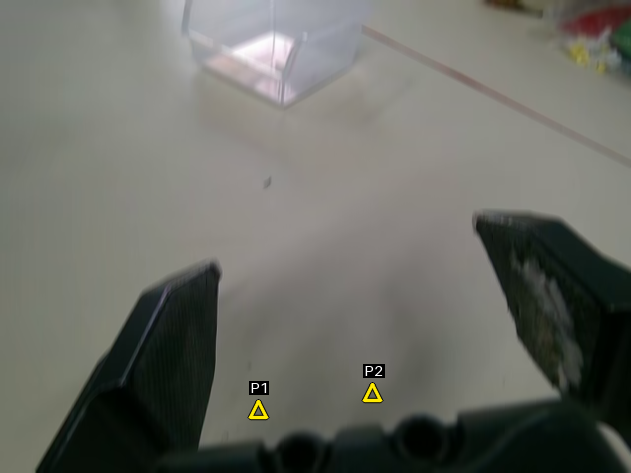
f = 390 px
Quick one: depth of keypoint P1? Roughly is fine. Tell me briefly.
The depth is 110 mm.
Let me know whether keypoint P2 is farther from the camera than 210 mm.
No.
